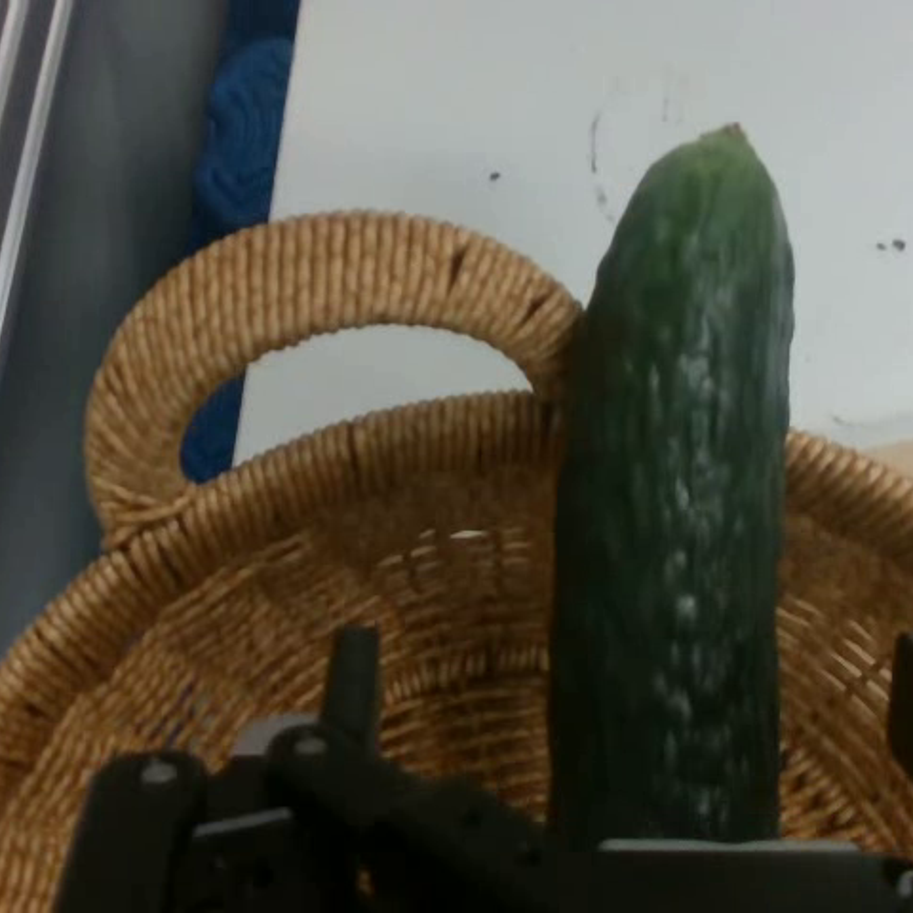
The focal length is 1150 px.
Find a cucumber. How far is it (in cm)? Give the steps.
Location: (674, 474)
Endpoints: (558, 485), (783, 491)
Span in pixels = √((783 − 558)² + (491 − 485)²) = 225 px
Real span ≈ 3.7 cm
Depth = focal length × real span / span in pixels = 1150 × 3.7 / 225 = 18.9 cm
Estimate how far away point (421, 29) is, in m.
0.385
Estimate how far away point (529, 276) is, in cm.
21.1
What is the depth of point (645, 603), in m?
0.181
